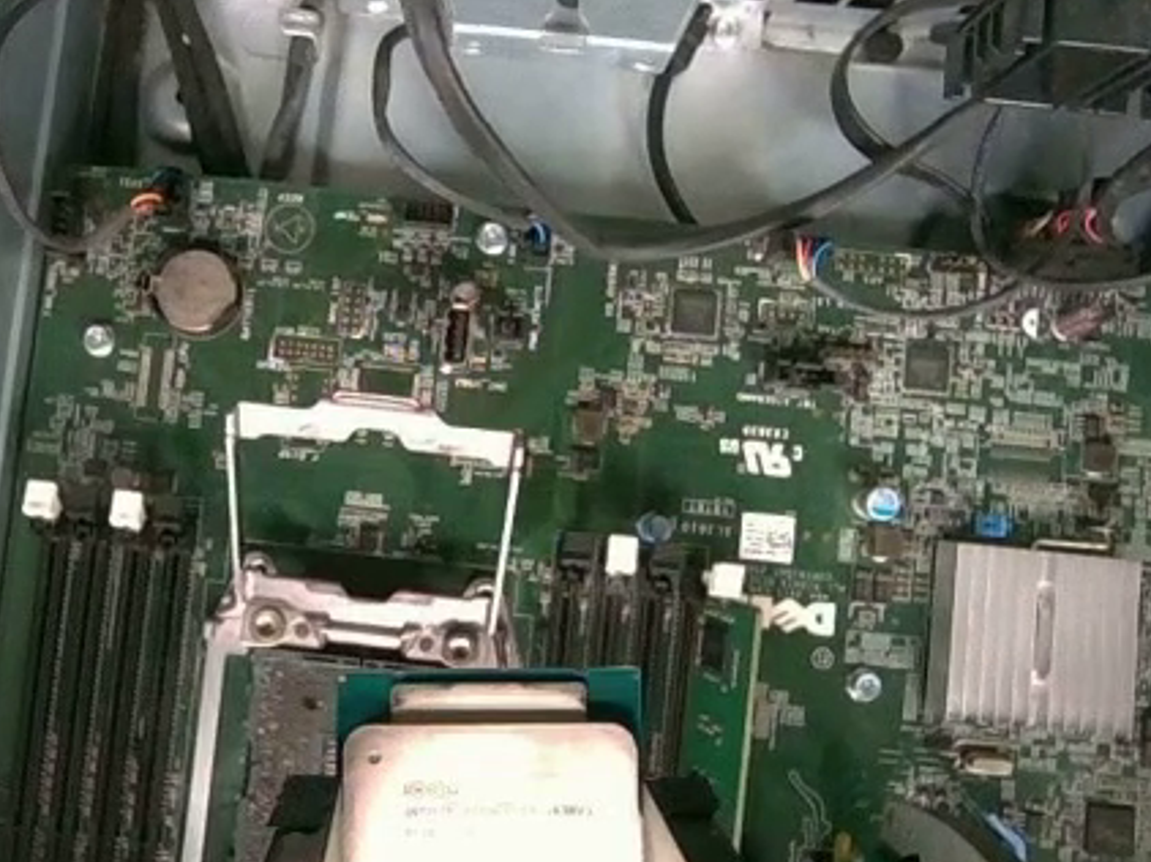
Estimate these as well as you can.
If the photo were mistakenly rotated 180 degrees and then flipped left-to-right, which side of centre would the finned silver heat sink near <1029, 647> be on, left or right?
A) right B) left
A
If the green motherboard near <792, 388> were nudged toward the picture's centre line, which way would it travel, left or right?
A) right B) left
B
